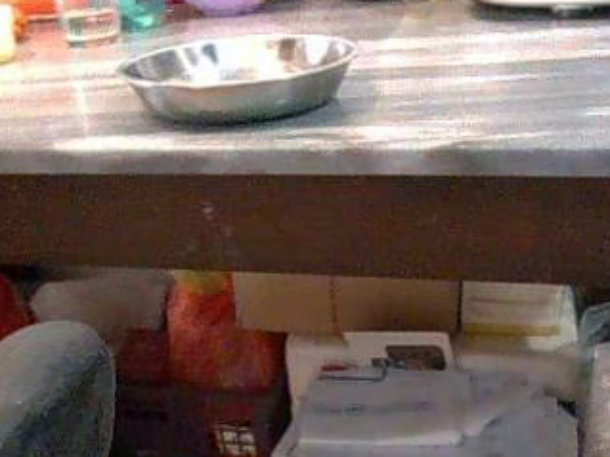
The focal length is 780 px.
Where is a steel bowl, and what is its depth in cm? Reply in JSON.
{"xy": [249, 87], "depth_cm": 45.4}
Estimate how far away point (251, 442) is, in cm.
119.2
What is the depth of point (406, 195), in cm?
46.8
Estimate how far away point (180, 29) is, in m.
0.844
